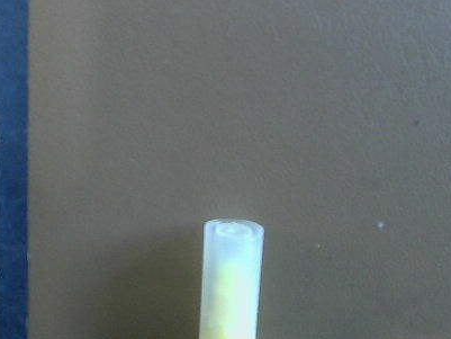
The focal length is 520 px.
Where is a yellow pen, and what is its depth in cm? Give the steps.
Position in the image: (232, 241)
Edge pixels: (200, 315), (255, 318)
Span in the image = √((255 − 200)² + (318 − 315)²) = 55 px
Actual span ≈ 1.5 cm
Distance = focal length × actual span / span in the image = 520 × 1.5 / 55 = 14.2 cm
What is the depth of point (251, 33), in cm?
13.6
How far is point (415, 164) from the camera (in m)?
0.142
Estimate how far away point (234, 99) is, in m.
0.140
